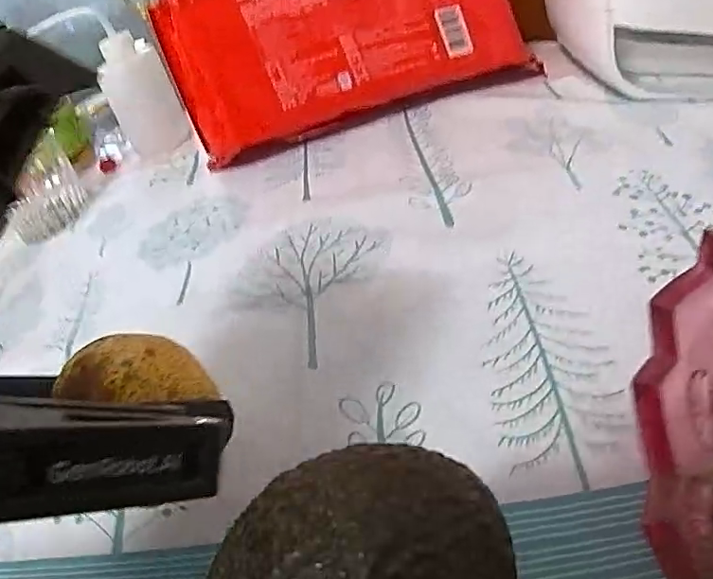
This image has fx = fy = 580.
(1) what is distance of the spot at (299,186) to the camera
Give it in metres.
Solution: Depth: 0.418 metres.
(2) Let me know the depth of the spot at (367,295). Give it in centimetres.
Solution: Roughly 31.4 centimetres.
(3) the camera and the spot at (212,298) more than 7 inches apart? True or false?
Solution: true
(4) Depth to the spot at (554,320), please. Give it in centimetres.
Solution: Looks like 27.5 centimetres.
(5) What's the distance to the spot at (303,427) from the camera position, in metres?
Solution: The spot at (303,427) sits about 0.258 metres away.
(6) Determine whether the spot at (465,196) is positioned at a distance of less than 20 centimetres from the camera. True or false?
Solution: false
